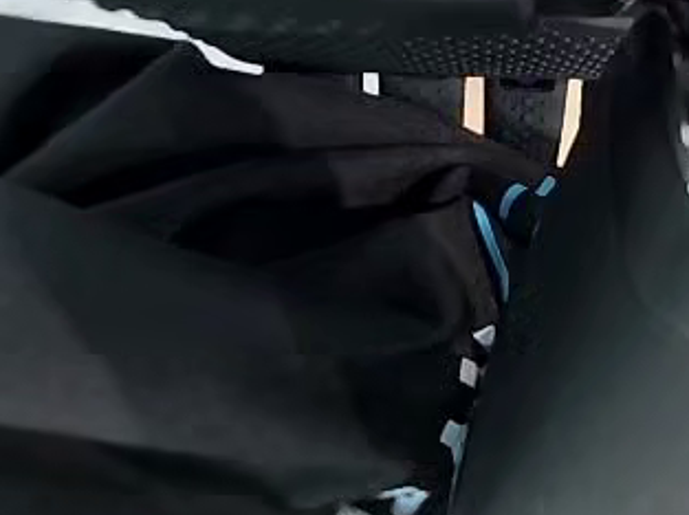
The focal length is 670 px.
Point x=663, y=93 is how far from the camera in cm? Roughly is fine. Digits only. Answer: 6
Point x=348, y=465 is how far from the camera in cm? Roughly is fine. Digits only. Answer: 11
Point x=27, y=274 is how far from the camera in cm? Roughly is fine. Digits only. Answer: 11
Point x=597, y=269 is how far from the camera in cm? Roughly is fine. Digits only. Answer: 6
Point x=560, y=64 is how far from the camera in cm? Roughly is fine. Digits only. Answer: 9
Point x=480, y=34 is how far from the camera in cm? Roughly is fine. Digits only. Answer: 7
